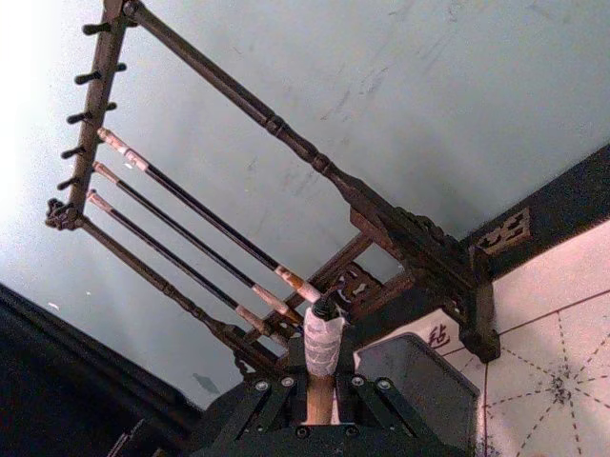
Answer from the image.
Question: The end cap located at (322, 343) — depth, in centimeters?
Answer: 14.3 centimeters

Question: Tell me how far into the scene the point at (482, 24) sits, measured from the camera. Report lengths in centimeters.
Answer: 27.3 centimeters

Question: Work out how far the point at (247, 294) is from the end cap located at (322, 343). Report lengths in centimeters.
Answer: 45.4 centimeters

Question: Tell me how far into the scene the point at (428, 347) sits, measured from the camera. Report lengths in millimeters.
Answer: 220 millimeters

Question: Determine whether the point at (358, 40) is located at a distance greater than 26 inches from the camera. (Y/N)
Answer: N

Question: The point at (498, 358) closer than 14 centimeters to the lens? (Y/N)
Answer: N

